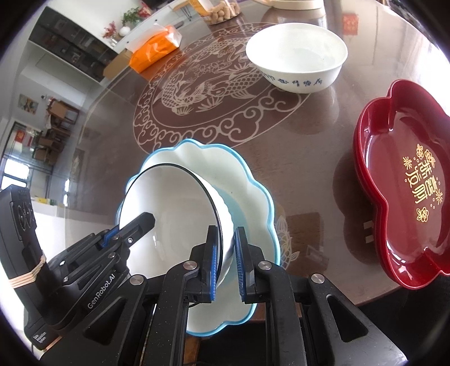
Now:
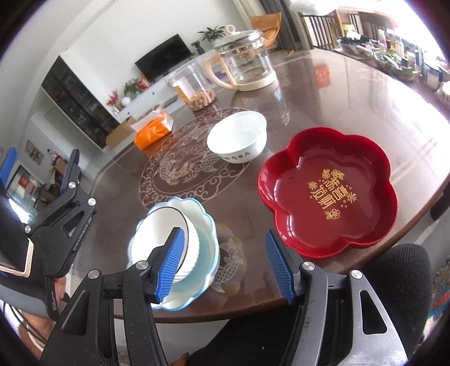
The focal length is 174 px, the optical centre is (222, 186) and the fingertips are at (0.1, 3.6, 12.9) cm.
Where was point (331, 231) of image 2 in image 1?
[419, 239]
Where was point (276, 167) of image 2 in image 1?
[374, 118]
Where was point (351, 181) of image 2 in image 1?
[438, 173]
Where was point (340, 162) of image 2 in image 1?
[430, 141]
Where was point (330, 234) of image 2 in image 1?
[417, 245]
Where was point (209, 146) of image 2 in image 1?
[252, 58]
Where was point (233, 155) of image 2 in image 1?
[296, 78]
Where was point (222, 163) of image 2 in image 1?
[265, 87]
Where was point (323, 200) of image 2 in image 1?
[417, 190]
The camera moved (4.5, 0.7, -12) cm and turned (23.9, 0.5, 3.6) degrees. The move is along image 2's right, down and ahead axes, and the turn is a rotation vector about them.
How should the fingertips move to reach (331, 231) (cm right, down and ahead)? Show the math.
Match in image 1: (419, 239)
Lens distortion: too large to triangulate
Depth ≈ 16.9 cm
Right of the camera ≈ 12.7 cm
Down from the camera ≈ 5.2 cm
From the fingertips = (right, down, depth) − fingertips = (12.7, 5.2, 16.9) − (0.1, 3.6, 12.9) = (12.6, 1.6, 4.0) cm
If I closed now, would that point be between the fingertips? no
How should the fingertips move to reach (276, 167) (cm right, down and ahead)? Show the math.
Match in image 1: (374, 118)
Lens distortion: too large to triangulate
Depth ≈ 22.7 cm
Right of the camera ≈ 7.3 cm
Down from the camera ≈ -2.5 cm
From the fingertips = (right, down, depth) − fingertips = (7.3, -2.5, 22.7) − (0.1, 3.6, 12.9) = (7.2, -6.1, 9.8) cm
If I closed now, would that point be between the fingertips? no
